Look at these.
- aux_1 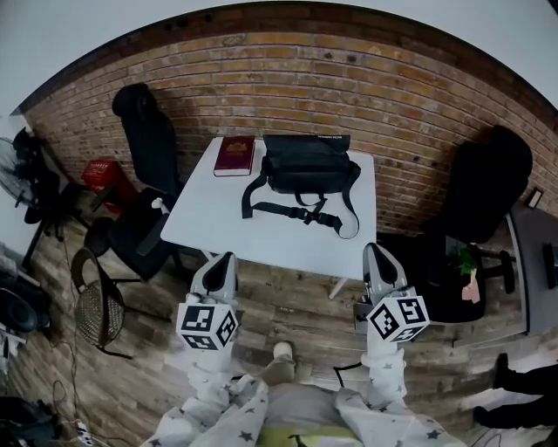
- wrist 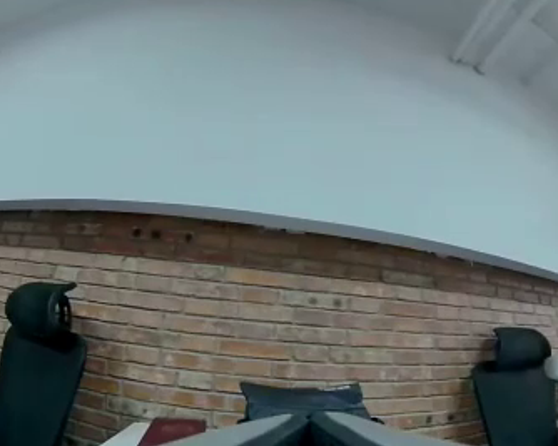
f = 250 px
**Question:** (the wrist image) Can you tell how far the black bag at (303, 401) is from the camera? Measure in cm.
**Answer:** Approx. 45.5 centimetres.

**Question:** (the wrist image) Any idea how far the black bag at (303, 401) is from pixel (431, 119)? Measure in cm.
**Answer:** Approx. 119.1 centimetres.

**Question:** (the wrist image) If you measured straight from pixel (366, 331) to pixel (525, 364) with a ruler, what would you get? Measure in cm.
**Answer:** Approx. 70.2 centimetres.

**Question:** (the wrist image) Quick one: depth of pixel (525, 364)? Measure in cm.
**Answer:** Approx. 60.1 centimetres.

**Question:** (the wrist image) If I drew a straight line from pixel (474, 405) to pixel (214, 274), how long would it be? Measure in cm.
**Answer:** Approx. 113.6 centimetres.

